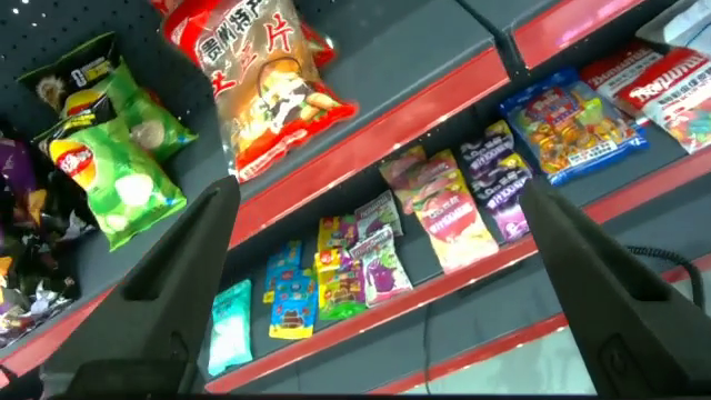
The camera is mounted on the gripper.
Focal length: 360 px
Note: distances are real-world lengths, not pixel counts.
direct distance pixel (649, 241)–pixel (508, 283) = 348 mm.
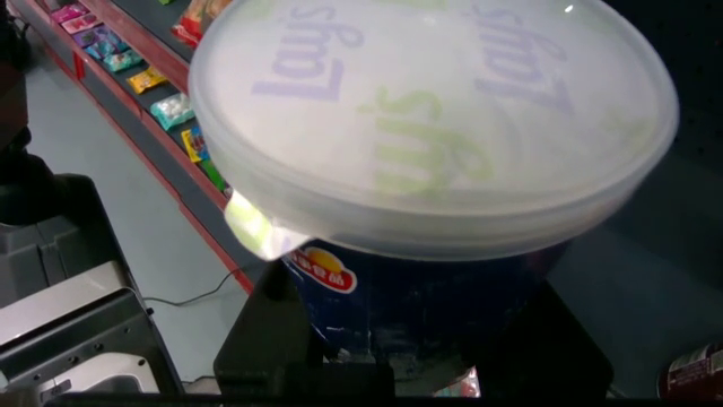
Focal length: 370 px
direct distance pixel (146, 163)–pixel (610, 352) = 1733 mm.
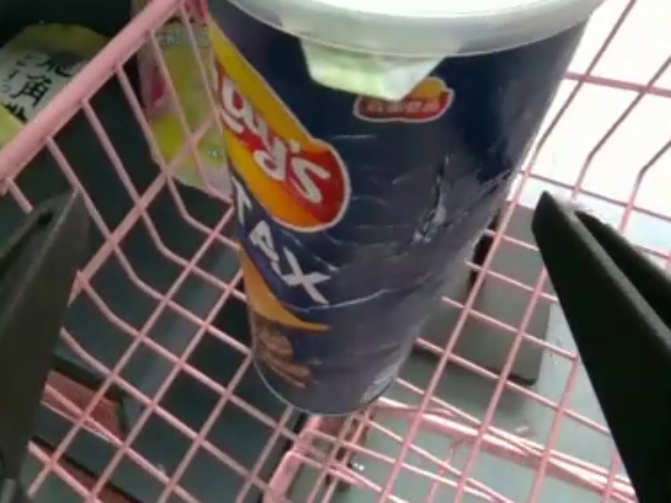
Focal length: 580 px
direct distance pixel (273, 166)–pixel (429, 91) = 37 mm.
